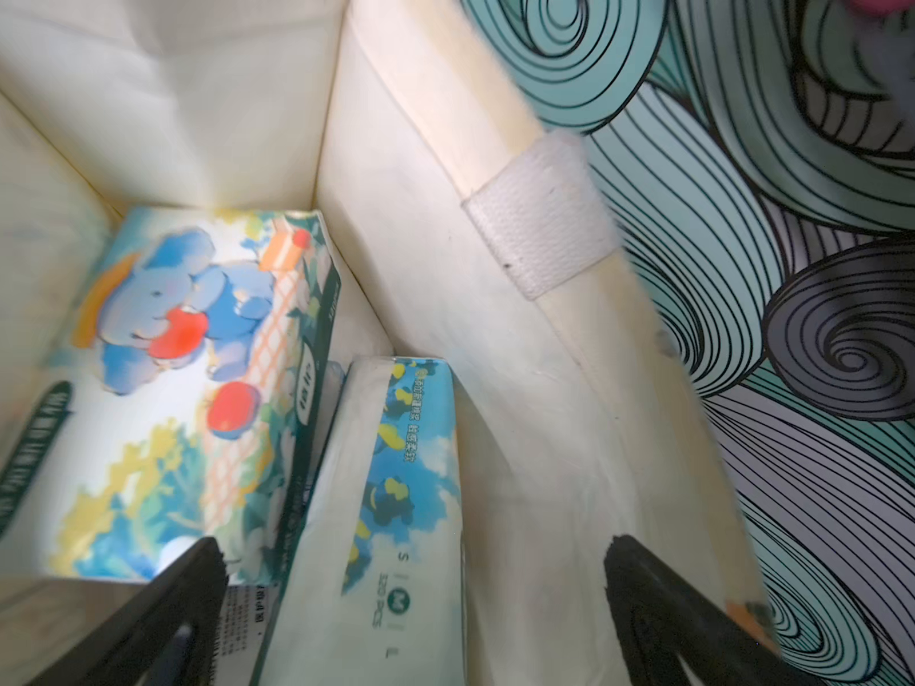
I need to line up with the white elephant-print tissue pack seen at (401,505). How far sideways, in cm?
left: 0.3
